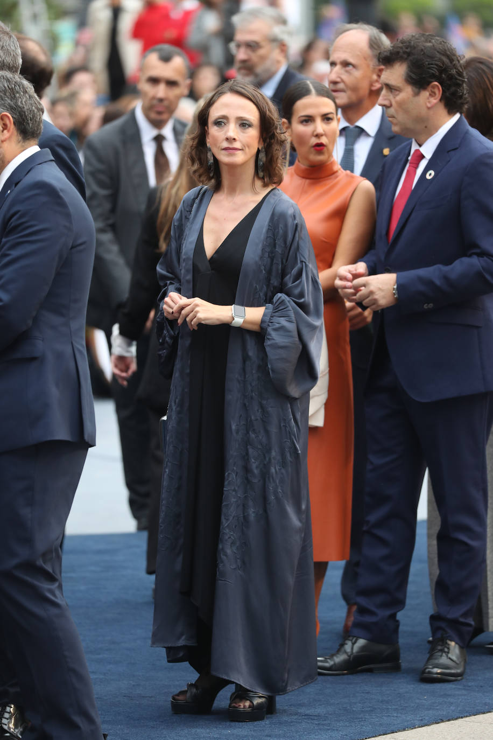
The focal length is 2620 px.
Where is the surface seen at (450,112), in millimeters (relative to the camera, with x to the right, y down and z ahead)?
(729, -919, 9359)

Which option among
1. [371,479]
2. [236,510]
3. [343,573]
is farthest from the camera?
[343,573]

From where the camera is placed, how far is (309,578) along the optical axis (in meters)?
8.47

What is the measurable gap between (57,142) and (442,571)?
7.15 feet

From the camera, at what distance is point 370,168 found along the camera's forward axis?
36.1ft

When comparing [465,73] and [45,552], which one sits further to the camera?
[465,73]

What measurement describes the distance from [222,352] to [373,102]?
320 centimetres

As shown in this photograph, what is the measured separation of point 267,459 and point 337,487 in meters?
1.74

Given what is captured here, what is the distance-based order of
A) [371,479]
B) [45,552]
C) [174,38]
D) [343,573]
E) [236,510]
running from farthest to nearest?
[174,38] > [343,573] > [371,479] > [236,510] > [45,552]

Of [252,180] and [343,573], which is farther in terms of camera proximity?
[343,573]

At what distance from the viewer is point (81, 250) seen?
7035mm

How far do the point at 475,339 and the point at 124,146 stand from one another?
5280 mm

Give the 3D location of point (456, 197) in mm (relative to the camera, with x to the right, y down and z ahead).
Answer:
(727, -597, 9070)

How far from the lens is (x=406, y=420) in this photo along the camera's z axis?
9.53m

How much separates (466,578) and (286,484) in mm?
1378

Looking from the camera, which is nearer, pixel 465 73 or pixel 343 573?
pixel 465 73

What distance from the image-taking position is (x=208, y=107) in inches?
341

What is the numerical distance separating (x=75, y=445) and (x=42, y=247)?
0.60 m

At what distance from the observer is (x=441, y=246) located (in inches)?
362

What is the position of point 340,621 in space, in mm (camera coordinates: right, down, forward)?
(404, 1073, 11203)

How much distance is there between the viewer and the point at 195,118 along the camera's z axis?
31.7ft

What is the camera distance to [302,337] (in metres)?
8.25

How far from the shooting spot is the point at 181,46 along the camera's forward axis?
27.4 m
